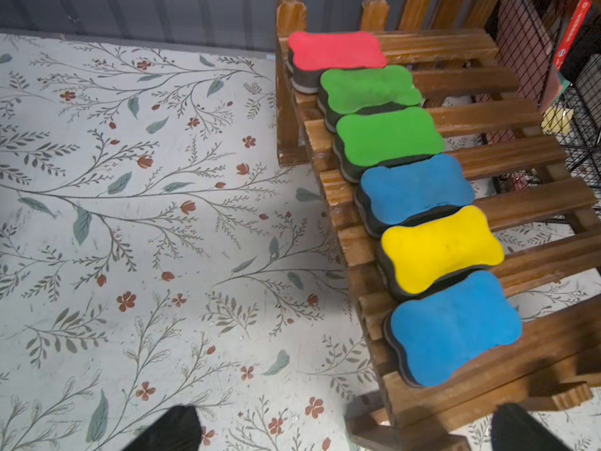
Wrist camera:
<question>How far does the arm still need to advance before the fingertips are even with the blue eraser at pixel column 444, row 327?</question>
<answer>0.057 m</answer>
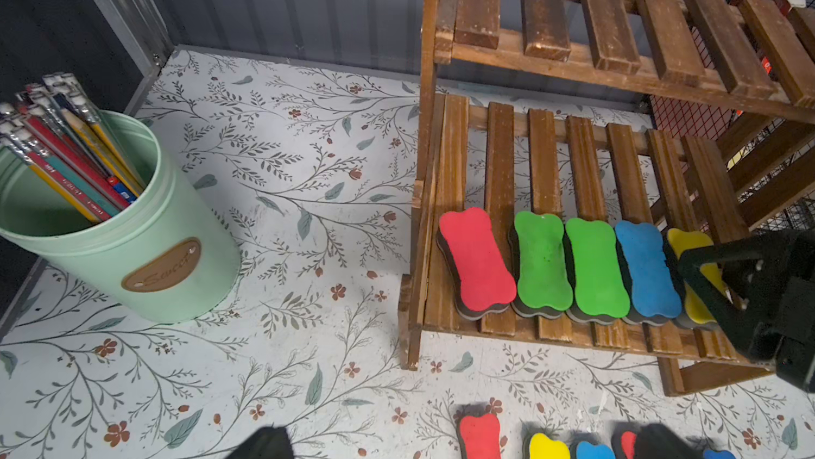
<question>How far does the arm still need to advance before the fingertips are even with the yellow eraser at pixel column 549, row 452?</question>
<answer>0.152 m</answer>
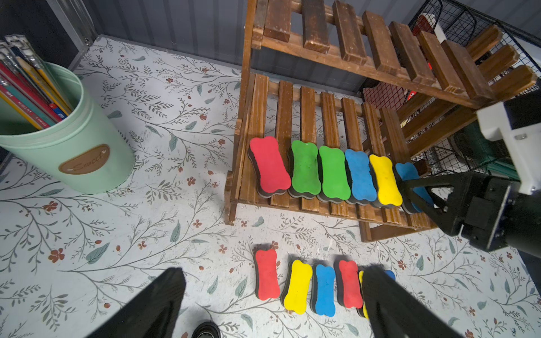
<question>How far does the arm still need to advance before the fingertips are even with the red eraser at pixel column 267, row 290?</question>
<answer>0.127 m</answer>
